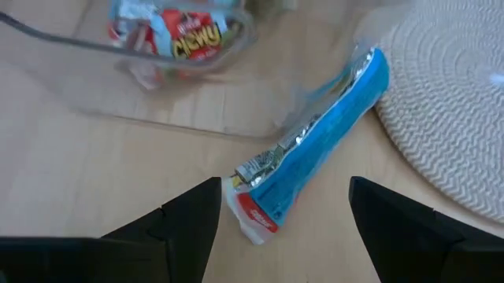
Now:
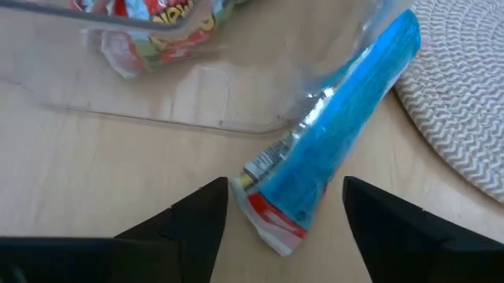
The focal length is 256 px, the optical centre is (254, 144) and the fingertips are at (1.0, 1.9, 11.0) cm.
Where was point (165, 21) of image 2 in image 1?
[183, 44]
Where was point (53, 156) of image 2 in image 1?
[87, 153]
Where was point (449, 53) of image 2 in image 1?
[419, 76]
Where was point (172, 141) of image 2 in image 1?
[184, 143]
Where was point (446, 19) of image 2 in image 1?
[417, 47]
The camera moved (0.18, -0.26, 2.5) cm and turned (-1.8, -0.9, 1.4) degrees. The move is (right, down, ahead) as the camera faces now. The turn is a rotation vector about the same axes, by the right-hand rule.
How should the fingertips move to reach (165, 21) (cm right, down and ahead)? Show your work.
In image 1: (183, 44)
Lens distortion: small
Without the rotation = (183, 44) rotated by (1.8, 0.9, -1.4) degrees = (184, 37)
Disparity in x = 184 - 165 = 19 px
Pixels from centre = 184 - 254 = -70 px
Depth = (focal length * move right - pixels from centre * move ahead) / disparity = (256 * 0.18 - (-70) * 2.5) / 19 = (46.08 - (-175)) / 19 = 221.08 / 19 = 11.6 cm
Right of the camera = (x - centre x) * depth / focal length = (165 - 254) * 11.6 / 256 = -4.0 cm
Down from the camera = (y - centre y) * depth / focal length = (21 - 144) * 11.6 / 256 = -5.6 cm
From the fingertips = (right, down, depth) - fingertips = (-4.0, -5.6, 11.6) - (1.0, 1.9, 11.0) = (-5.0, -7.5, 0.6) cm
Between the fingers? no
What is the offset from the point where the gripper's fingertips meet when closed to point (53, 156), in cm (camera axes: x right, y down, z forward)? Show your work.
In image 1: (87, 153)
Lens distortion: small
Without the rotation = (87, 153) rotated by (1.8, 0.9, -1.4) degrees = (93, 149)
Disparity in x = 93 - 53 = 40 px
Pixels from centre = 93 - 254 = -161 px
Depth = (focal length * move right - pixels from centre * move ahead) / disparity = (256 * 0.18 - (-161) * 2.5) / 40 = (46.08 - (-402.5)) / 40 = 448.58 / 40 = 11.2 cm
Right of the camera = (x - centre x) * depth / focal length = (53 - 254) * 11.2 / 256 = -8.8 cm
Down from the camera = (y - centre y) * depth / focal length = (156 - 144) * 11.2 / 256 = 0.5 cm
From the fingertips = (right, down, depth) - fingertips = (-8.8, 0.5, 11.2) - (1.0, 1.9, 11.0) = (-9.8, -1.4, 0.2) cm
Between the fingers? no
